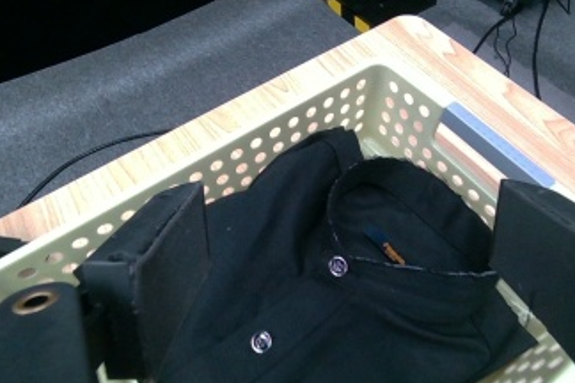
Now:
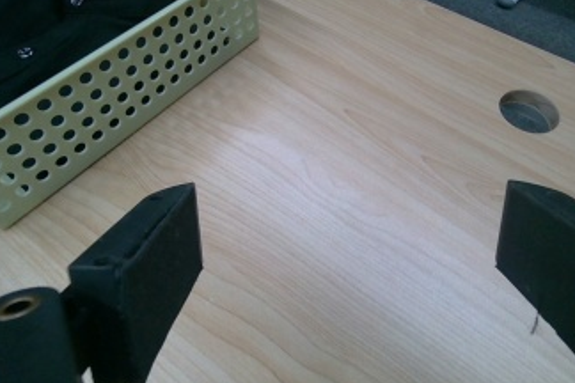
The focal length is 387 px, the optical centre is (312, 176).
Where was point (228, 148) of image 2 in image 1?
out of view
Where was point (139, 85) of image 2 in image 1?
out of view
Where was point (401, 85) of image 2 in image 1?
out of view
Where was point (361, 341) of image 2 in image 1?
out of view
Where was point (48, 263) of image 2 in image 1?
out of view
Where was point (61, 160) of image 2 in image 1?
out of view
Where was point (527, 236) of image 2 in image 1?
on the gripper
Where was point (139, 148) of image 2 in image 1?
out of view
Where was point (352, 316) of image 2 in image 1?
out of view
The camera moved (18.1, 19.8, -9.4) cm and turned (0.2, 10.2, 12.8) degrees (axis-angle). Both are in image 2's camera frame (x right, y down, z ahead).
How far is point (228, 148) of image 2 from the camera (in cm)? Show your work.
In image 1: out of view, so can't triangulate
Depth ≈ 30.7 cm
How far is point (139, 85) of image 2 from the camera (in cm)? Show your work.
In image 1: out of view, so can't triangulate
Depth ≈ 30.1 cm
